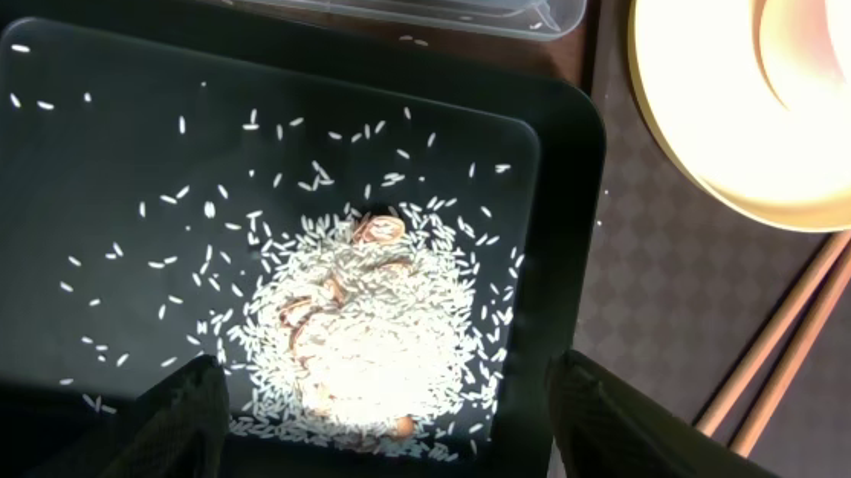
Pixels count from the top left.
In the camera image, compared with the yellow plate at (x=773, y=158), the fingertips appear lower.
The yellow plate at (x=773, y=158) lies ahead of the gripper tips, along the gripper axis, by 7 in.
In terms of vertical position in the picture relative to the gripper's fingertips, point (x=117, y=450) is further down.
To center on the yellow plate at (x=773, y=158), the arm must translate right.
